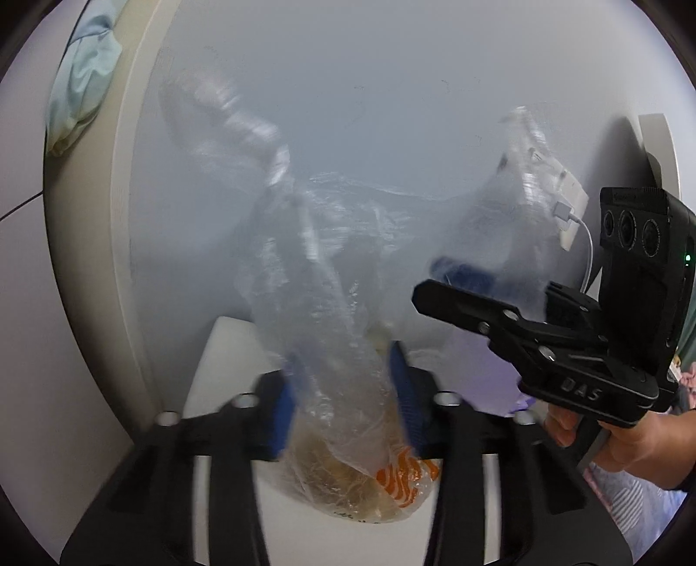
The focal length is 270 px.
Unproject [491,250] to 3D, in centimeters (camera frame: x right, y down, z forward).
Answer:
(15.2, -3.4, 24.9)

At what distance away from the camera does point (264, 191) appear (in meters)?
0.19

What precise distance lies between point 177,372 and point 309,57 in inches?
13.95

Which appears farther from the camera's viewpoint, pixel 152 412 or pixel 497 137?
pixel 152 412

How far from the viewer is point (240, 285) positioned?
0.23 m

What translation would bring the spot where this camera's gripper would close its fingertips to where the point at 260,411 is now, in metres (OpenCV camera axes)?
(-0.026, 0.005, -0.057)

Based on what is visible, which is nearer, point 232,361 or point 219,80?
point 219,80

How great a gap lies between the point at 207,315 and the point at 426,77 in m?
0.29

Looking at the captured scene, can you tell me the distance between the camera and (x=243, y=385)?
201 millimetres

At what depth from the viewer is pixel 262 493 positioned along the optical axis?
0.13 m

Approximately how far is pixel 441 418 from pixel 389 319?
0.21 metres

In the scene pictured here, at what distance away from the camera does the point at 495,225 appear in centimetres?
23.6

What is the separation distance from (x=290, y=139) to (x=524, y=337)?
0.19 meters

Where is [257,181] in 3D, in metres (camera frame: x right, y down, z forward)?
(-0.067, -0.078, 0.186)

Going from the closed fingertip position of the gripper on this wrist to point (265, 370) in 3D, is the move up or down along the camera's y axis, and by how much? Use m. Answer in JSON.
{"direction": "down", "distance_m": 0.042}

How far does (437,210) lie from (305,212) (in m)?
0.12

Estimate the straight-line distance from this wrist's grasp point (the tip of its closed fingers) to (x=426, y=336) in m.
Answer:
0.20

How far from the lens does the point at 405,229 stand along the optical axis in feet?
0.75

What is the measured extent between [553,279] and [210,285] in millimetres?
417

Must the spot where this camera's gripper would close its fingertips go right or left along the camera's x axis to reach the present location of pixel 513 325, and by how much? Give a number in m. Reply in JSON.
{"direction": "right", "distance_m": 0.077}

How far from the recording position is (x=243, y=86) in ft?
0.47

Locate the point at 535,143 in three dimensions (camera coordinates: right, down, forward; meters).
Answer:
(0.192, -0.142, 0.192)

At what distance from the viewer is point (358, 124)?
175mm

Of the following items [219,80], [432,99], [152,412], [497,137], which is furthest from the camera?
[152,412]

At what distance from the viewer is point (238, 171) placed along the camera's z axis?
0.587ft

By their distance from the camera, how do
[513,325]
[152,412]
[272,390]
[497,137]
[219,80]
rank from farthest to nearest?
1. [152,412]
2. [497,137]
3. [219,80]
4. [513,325]
5. [272,390]

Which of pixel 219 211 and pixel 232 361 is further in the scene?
pixel 232 361
